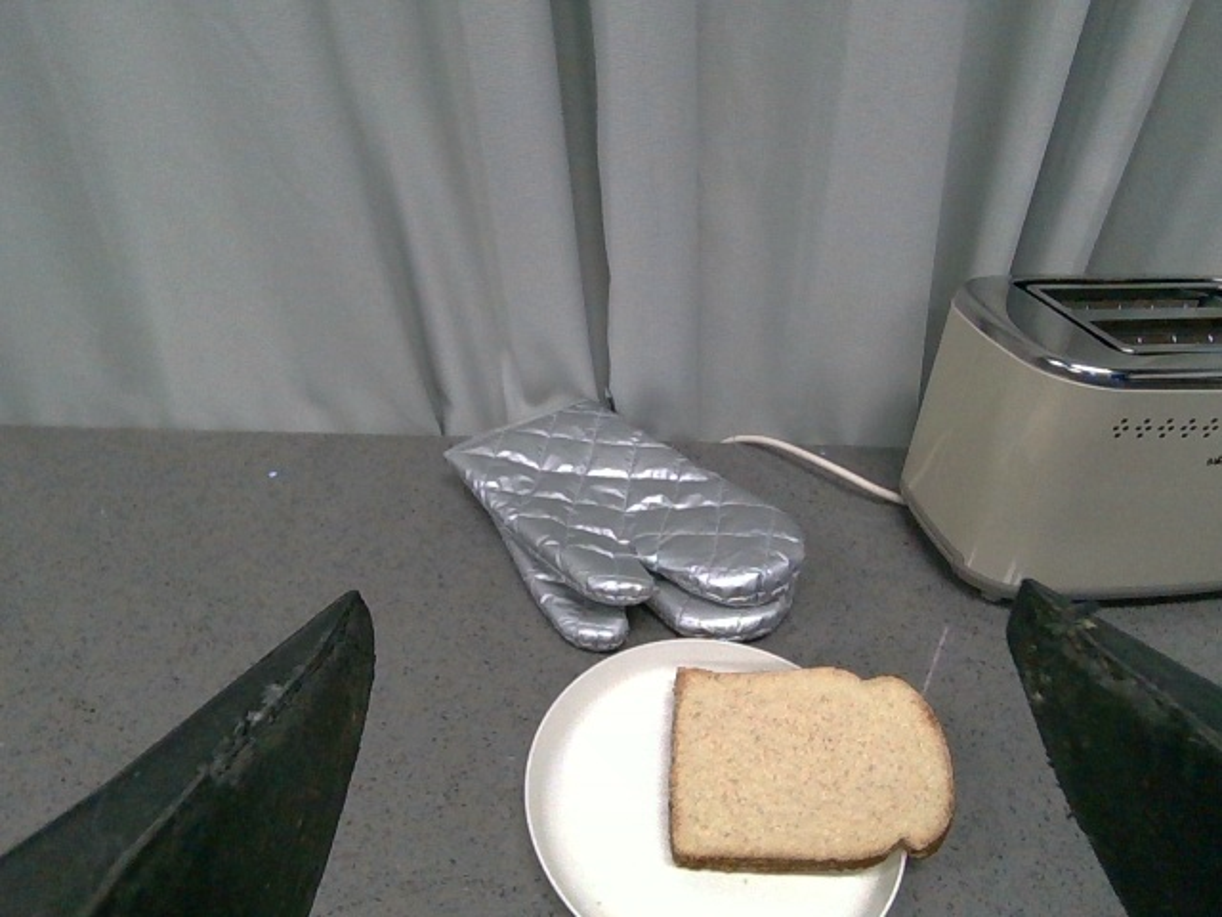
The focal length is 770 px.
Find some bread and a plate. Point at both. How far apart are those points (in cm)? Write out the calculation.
Bread: pixel (804, 768), depth: about 38.7 cm
Plate: pixel (600, 753), depth: about 41.2 cm
Offset across the image: about 10.4 cm
Depth offset = 41.2 - 38.7 = 2.5 cm
Straight-line distance = sqrt(offset across the image^2 + depth offset^2) = sqrt(10.4^2 + 2.5^2) = 10.7 cm
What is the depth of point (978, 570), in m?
0.506
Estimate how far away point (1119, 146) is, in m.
0.541
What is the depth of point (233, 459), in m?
0.644
